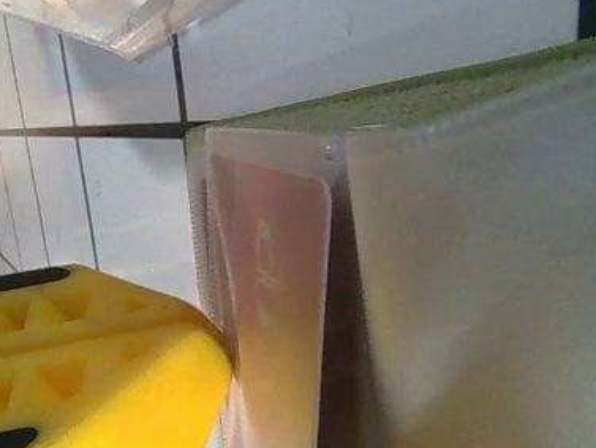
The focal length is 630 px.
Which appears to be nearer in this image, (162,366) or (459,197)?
(459,197)

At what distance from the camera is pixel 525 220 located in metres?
0.064

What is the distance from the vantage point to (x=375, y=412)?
78 millimetres

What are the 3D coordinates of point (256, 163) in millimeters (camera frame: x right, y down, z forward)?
(-6, -9, 93)

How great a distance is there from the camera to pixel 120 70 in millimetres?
178

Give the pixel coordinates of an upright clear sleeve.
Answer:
(269, 368)

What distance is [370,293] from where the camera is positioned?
0.073 metres

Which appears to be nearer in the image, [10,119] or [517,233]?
[517,233]

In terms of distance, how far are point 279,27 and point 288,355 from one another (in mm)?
56

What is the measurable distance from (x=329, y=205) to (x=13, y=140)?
1.053 ft

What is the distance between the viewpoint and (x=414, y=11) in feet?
0.275

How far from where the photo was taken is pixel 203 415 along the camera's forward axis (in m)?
0.112

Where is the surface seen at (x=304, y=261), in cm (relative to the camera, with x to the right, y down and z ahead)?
(0.1, 0.5, 8.1)

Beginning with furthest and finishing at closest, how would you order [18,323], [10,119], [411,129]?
[10,119], [18,323], [411,129]

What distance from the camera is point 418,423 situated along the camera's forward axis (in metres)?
0.074

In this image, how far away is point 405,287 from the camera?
0.070 metres

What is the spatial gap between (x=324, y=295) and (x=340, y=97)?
3.4 cm

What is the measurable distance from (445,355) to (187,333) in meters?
0.055
